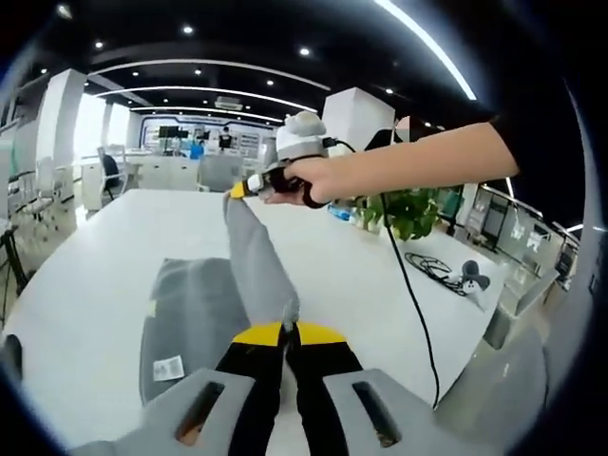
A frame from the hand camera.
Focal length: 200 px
Operator: need distance the towel at (196, 317) to the surface at (416, 327)
Use millimeters. Just the number.
Robot: 438
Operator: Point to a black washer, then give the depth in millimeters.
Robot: not in this picture
Operator: Depth order question: does the surface at (217, 230) come after the surface at (259, 167) going away from the camera? Write 1 for yes and 0 for no.
Robot: 0
